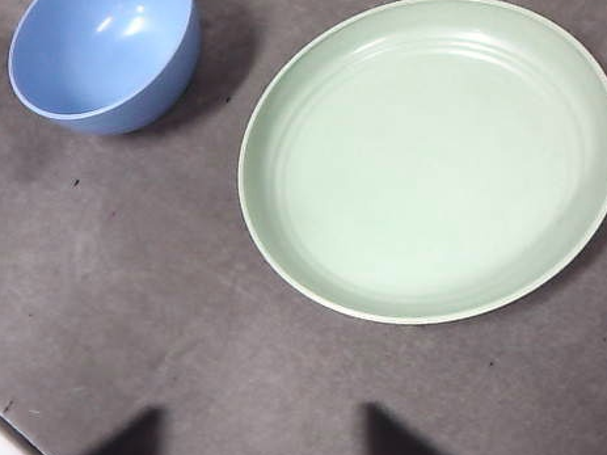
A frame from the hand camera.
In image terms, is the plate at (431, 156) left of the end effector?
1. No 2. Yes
1
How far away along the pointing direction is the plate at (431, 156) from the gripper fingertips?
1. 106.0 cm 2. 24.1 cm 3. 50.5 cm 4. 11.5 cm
2
